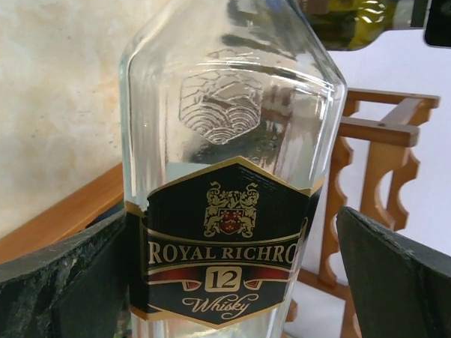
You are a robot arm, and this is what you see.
Quick one: fingertip distance to the wine bottle @ (233,88)? Report lengths in inches.
2.8 inches
